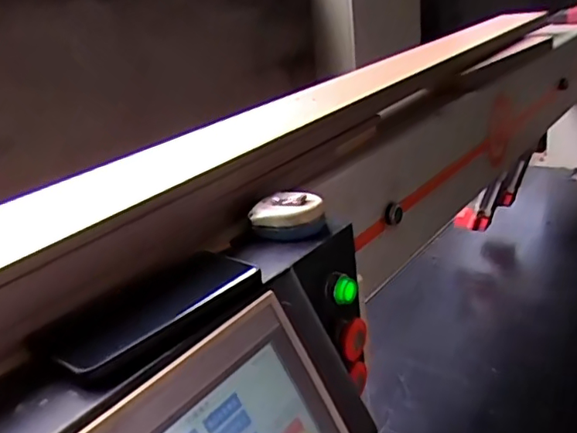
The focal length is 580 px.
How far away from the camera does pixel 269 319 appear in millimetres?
435

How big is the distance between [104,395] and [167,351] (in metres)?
0.048

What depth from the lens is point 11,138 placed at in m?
1.382

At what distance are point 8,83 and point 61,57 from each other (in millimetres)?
158

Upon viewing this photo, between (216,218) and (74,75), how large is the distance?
3.705ft

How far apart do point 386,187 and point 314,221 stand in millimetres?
468

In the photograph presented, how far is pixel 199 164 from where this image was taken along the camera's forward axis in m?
1.020

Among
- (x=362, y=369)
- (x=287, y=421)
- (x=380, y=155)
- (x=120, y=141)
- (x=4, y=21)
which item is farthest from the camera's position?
(x=120, y=141)

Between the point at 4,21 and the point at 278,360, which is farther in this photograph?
the point at 4,21

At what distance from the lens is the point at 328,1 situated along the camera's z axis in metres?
1.593

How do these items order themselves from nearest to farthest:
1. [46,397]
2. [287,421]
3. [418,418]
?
[46,397], [287,421], [418,418]

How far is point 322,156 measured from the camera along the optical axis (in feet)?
2.183

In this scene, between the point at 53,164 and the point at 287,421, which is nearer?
the point at 287,421

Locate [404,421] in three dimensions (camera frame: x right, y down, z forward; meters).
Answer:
(0.191, 0.336, 0.954)

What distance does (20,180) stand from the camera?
143.3 cm

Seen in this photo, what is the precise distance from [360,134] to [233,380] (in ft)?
1.463

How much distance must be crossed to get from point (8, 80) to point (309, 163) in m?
1.003

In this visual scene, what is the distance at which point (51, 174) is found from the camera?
144.6 cm

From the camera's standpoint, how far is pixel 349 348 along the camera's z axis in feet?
1.731

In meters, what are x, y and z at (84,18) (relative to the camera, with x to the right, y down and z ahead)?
(-0.501, -0.487, 1.431)

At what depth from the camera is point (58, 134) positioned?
143.0 centimetres

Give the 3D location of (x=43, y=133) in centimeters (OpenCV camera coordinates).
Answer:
(-59.9, -20.3, 142.5)

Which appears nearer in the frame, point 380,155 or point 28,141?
point 380,155
